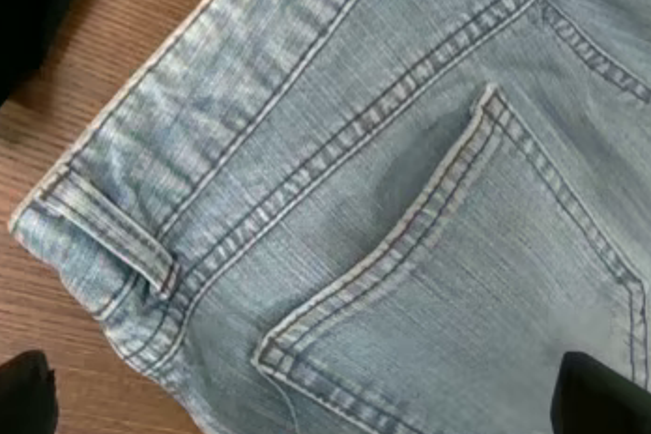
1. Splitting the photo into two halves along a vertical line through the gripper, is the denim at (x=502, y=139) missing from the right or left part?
left
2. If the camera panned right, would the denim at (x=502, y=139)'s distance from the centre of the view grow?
no
